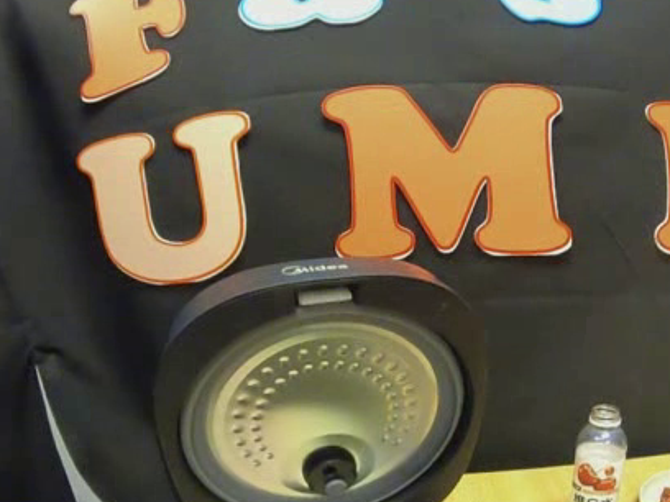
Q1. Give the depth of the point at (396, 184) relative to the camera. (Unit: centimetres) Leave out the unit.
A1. 76.5

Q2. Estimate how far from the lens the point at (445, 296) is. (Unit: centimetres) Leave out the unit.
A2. 31.5

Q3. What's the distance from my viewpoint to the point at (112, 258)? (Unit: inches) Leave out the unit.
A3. 33.6

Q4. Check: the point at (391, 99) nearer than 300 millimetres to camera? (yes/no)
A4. no

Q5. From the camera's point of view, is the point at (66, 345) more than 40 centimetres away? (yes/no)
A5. yes

